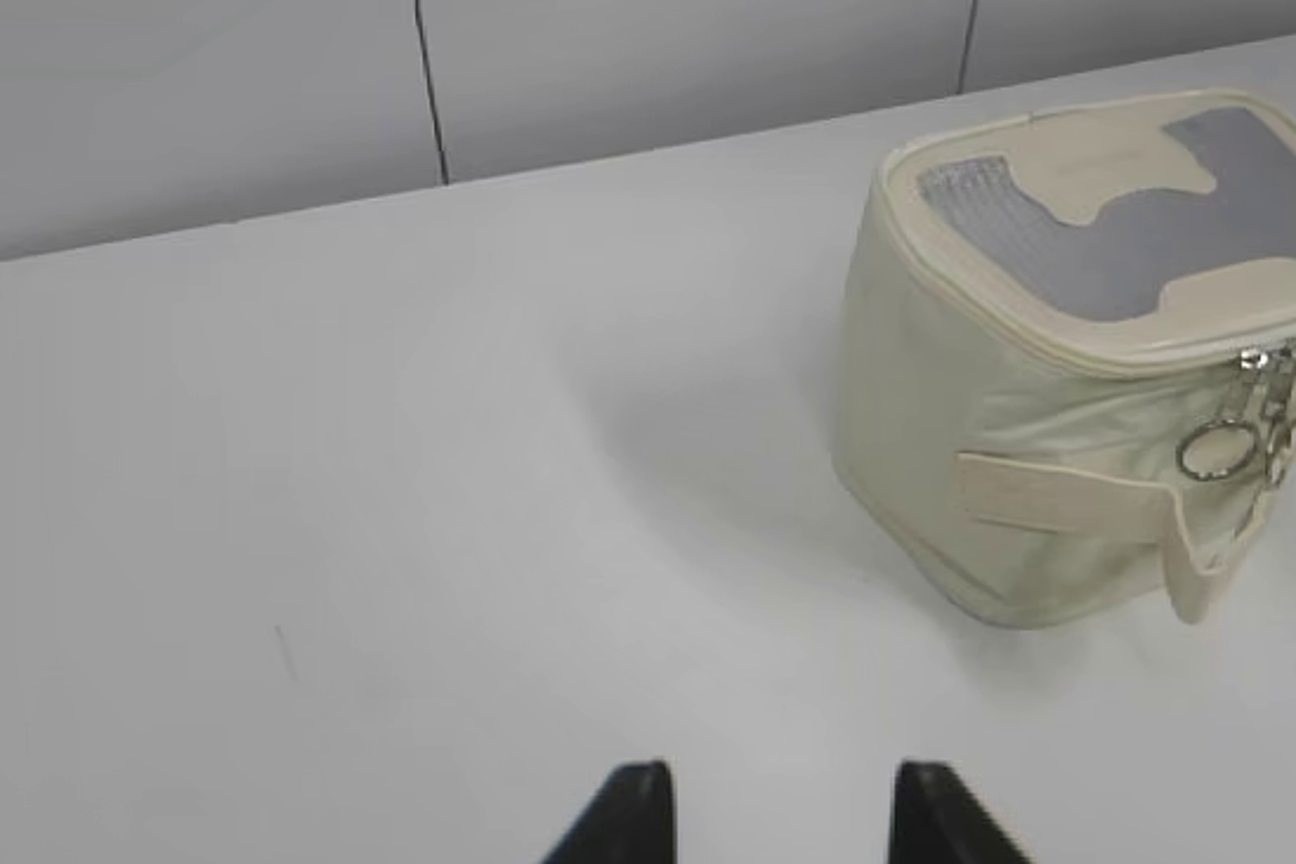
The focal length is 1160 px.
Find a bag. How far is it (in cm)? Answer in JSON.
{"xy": [1110, 355], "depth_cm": 36.8}
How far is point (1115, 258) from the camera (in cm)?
40.2
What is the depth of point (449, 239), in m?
0.647
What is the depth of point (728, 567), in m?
0.482
